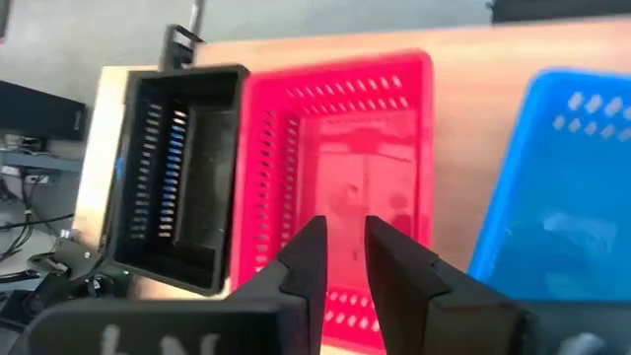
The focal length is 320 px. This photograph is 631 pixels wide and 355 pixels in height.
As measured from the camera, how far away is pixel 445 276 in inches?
2.54

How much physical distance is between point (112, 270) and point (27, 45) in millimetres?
2816

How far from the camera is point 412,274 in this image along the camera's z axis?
0.228 feet

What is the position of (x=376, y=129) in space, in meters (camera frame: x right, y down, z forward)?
(0.041, -0.031, 0.212)

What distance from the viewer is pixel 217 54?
30.7 cm

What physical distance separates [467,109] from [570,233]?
0.300ft

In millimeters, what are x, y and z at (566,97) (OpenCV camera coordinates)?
(117, -37, 146)

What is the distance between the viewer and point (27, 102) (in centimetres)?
187.4

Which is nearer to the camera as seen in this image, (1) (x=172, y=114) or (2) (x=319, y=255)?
(2) (x=319, y=255)

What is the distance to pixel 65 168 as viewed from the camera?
172.1cm

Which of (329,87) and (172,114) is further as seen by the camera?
(172,114)

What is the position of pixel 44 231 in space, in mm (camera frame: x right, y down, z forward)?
(-1404, 288, 1657)

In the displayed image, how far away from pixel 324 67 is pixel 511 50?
122 mm

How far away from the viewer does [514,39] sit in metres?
0.200

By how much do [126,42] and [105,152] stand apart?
1.604m

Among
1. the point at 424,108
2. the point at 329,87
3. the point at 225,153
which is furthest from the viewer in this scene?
the point at 225,153

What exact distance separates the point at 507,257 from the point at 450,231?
1.35 inches

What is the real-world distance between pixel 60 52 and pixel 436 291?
2.846m

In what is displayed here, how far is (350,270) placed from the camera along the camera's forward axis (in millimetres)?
206

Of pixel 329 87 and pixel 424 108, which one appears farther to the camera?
pixel 329 87

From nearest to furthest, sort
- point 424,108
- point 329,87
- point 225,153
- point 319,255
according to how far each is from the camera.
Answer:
point 319,255, point 424,108, point 329,87, point 225,153

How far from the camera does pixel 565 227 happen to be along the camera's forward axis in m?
0.176

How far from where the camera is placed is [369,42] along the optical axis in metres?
0.243
